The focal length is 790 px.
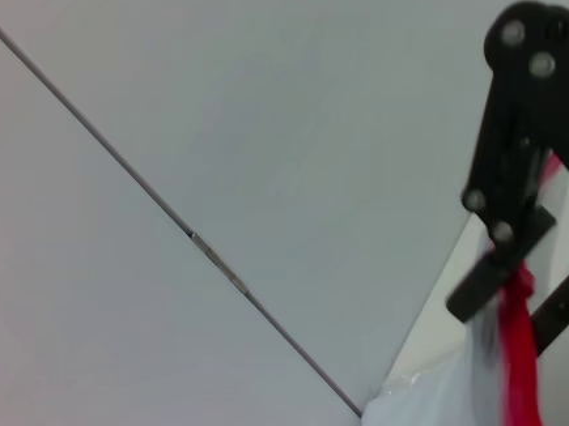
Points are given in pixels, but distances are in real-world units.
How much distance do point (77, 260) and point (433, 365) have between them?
0.230 m

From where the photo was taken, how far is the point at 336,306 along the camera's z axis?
48.2cm

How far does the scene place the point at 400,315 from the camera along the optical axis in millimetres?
520

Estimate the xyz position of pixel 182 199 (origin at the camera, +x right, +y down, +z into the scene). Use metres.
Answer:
(-0.053, -0.007, 0.411)

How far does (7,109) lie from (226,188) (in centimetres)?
12.4

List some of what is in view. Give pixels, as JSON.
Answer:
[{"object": "red strip", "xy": [523, 384]}]

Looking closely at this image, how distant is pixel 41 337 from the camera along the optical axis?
36.3 cm

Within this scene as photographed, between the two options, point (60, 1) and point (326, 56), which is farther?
point (326, 56)

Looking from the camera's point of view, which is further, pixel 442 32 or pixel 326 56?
pixel 442 32

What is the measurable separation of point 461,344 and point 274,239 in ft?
0.441

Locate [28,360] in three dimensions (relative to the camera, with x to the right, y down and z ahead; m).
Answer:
(-0.114, 0.065, 0.359)

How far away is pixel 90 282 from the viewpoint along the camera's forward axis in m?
0.379

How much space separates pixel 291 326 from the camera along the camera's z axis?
1.502ft

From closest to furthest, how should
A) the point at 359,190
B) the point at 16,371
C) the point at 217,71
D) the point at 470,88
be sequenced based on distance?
the point at 16,371 < the point at 217,71 < the point at 359,190 < the point at 470,88

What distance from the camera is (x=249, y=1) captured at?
439mm

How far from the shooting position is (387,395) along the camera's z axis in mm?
490

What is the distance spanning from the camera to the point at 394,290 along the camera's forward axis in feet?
1.695

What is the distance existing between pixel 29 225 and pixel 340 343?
0.206m
